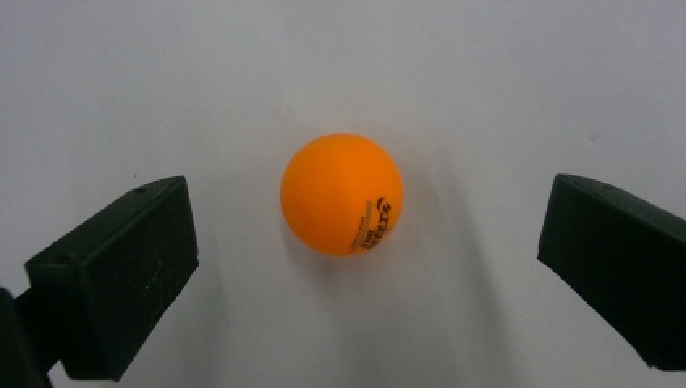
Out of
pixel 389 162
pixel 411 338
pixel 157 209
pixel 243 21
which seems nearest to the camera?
pixel 157 209

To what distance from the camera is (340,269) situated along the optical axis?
0.432ft

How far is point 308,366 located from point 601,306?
94 mm

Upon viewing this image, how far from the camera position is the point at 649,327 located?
0.065 meters

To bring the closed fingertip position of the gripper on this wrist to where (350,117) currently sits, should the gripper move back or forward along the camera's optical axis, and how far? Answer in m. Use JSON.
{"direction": "forward", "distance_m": 0.029}

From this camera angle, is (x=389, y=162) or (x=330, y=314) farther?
(x=330, y=314)

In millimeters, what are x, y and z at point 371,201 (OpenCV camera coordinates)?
(8, 2, 99)

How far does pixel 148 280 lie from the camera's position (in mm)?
70

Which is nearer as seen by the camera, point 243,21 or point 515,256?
point 515,256

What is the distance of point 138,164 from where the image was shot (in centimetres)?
14.2

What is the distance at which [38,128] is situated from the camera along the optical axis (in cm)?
14.7

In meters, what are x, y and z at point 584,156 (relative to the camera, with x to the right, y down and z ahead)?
(0.094, -0.015, 0.135)

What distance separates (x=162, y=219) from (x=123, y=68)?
0.110 metres

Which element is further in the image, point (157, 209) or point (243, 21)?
point (243, 21)

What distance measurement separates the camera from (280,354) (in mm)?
128

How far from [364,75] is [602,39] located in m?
0.098

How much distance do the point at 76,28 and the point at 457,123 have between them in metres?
0.170

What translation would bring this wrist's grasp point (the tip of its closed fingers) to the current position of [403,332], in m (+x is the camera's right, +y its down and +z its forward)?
(0.013, 0.044, 0.015)

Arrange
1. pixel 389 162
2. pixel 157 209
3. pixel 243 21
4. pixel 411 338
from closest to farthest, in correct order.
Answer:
pixel 157 209
pixel 389 162
pixel 411 338
pixel 243 21

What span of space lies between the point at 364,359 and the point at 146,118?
12.9cm

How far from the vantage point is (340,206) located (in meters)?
0.099

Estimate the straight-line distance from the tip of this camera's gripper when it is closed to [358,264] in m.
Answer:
0.028

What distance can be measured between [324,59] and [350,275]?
89 millimetres

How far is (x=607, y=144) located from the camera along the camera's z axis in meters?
0.135

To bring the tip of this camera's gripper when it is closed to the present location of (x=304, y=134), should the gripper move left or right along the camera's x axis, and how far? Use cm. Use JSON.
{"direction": "left", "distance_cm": 2.4}

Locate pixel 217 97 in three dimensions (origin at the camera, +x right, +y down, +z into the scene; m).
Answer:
(-0.052, -0.040, 0.145)

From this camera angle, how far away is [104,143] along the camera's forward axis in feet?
0.475
